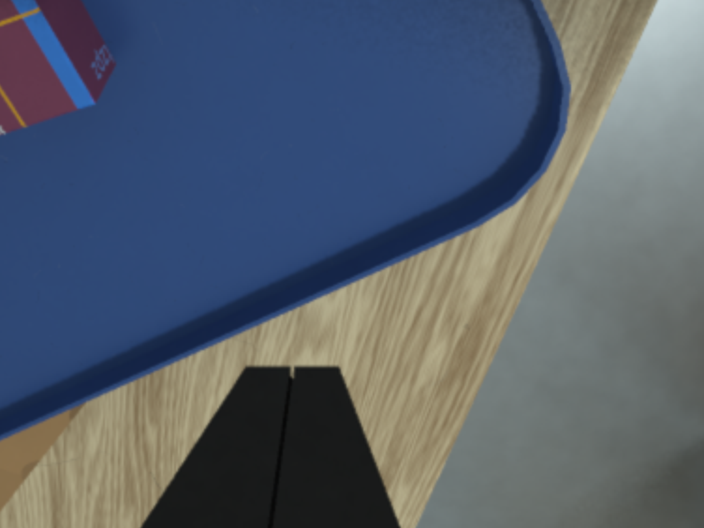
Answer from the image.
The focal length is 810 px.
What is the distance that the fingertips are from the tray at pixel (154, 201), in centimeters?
14.4 cm
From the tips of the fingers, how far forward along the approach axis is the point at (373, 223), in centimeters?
12.8 cm
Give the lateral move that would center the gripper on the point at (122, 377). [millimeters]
76 mm left
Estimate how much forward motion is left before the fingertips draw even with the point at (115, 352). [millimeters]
130 mm
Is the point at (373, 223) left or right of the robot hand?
right
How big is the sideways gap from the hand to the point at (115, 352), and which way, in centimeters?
8.0 cm left
